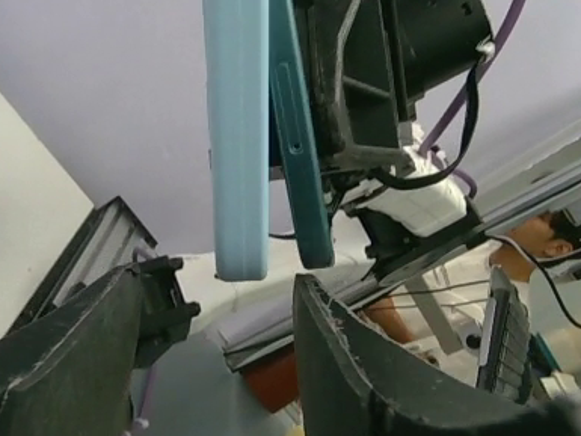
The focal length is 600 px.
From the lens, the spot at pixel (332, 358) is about 3.7 inches away.
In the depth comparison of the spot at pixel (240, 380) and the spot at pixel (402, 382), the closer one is the spot at pixel (402, 382).
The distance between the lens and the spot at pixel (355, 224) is 23.3 inches.
